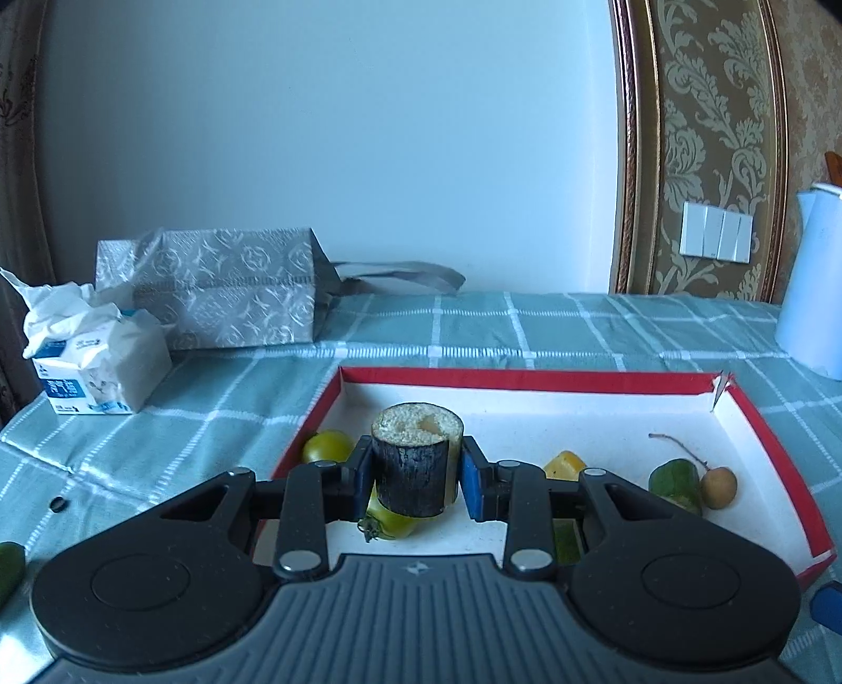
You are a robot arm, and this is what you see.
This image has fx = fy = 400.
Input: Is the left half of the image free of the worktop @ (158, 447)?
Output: no
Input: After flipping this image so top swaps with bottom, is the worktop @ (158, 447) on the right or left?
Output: left
